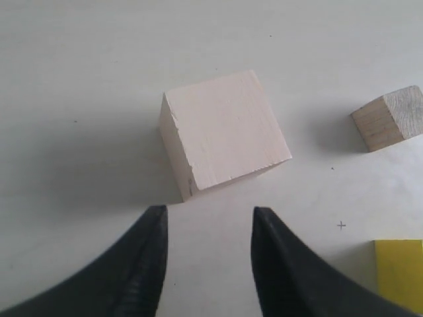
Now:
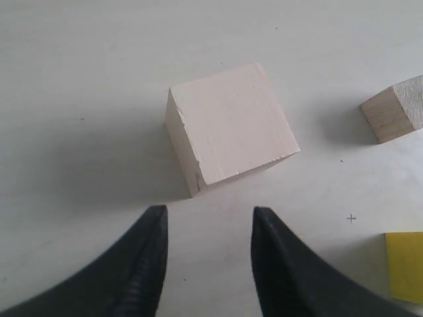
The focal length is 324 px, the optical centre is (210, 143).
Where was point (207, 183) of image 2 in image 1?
[200, 188]
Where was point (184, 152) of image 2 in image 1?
[177, 157]
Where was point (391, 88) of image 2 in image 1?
[382, 97]
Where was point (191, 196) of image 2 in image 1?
[183, 201]
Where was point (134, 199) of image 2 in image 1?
[126, 202]
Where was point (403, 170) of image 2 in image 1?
[393, 179]
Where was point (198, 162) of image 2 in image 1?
[191, 167]
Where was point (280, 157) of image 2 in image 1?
[272, 163]
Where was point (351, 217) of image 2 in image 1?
[341, 224]
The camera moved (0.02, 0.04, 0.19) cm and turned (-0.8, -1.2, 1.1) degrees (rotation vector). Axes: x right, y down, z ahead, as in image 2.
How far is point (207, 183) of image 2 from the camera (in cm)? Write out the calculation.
In image 1: (200, 188)
Lens distortion: small
With the camera's turn undone = (200, 188) rotated by (0.8, 1.2, -1.1) degrees = (208, 183)
Shift in x = 208 - 207 = 1 px, too small to triangulate
Estimated depth: about 22.8 cm
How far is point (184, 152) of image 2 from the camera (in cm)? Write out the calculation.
In image 1: (177, 157)
Lens distortion: small
With the camera's turn undone = (177, 157) rotated by (0.8, 1.2, -1.1) degrees = (184, 153)
Shift in y = 153 - 152 = 1 px, too small to triangulate
Estimated depth: about 26.6 cm
